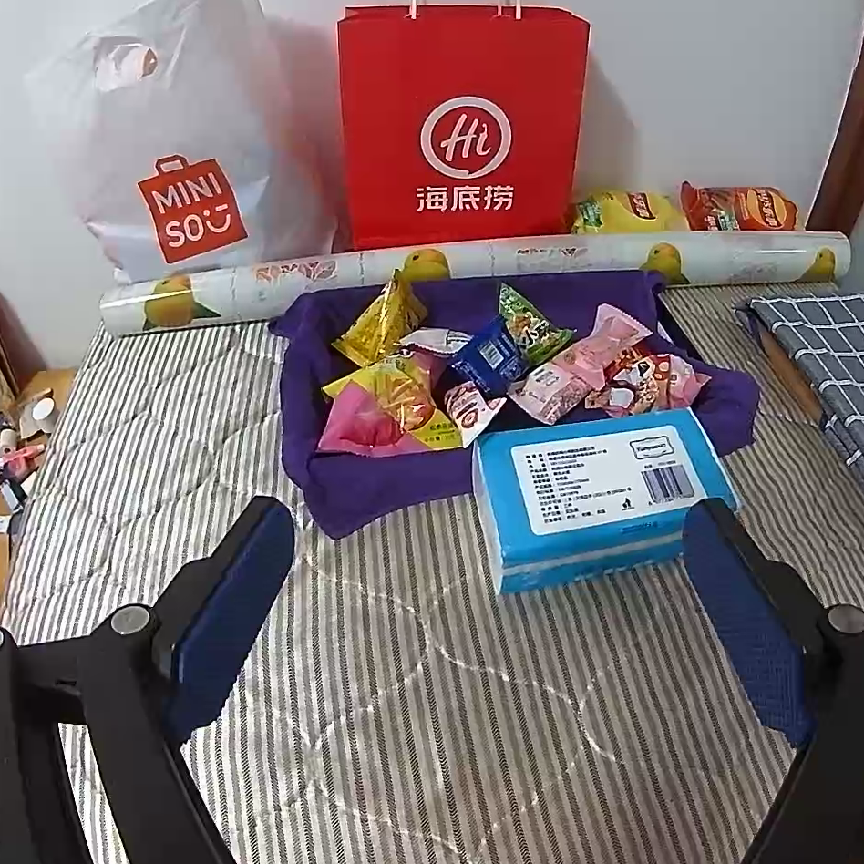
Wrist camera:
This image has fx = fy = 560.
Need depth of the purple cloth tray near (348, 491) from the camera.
It's about 35.0 centimetres away.
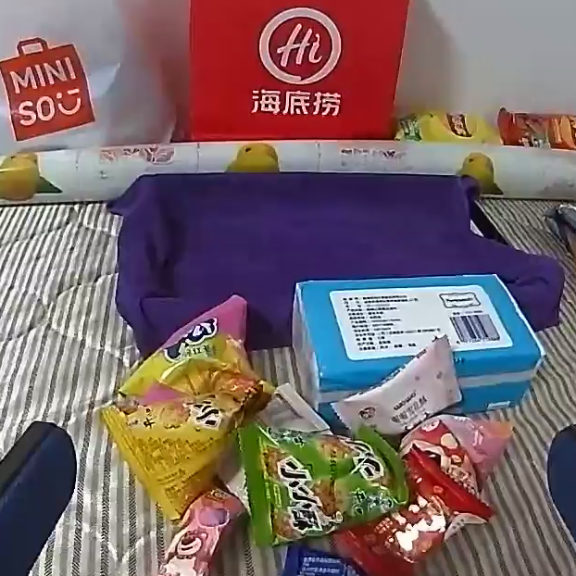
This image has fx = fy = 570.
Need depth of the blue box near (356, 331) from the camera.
It's about 35.0 centimetres away.
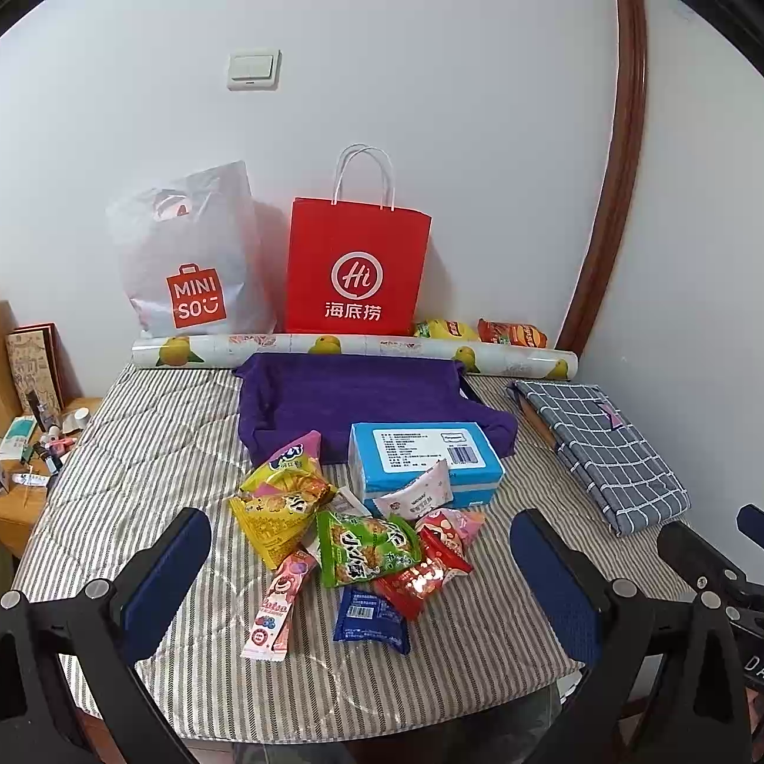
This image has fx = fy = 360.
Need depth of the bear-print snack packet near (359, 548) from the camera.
It's about 26.0 centimetres away.
